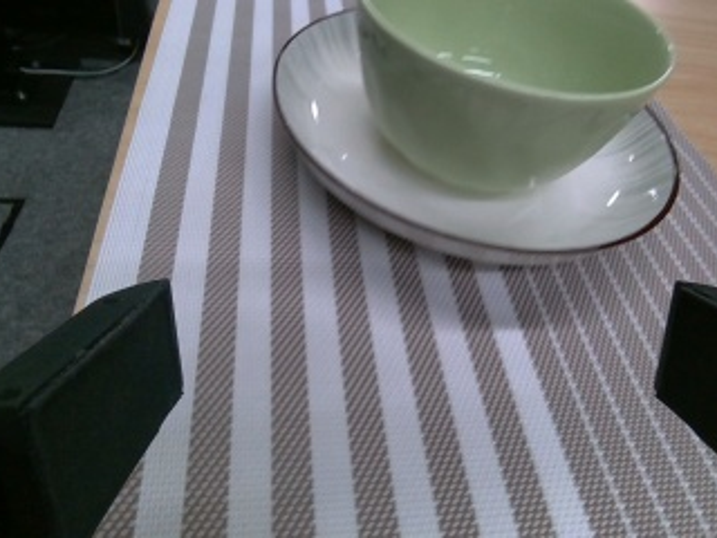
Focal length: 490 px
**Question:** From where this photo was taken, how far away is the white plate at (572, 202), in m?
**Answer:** The white plate at (572, 202) sits about 0.218 metres away.

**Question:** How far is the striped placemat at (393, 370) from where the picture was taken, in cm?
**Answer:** Maybe 16.0 centimetres.

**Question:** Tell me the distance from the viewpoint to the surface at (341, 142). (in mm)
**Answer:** 218 millimetres.

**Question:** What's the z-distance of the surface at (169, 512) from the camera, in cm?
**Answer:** Maybe 12.6 centimetres.

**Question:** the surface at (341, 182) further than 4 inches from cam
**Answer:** Yes

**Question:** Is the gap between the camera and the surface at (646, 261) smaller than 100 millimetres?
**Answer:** No

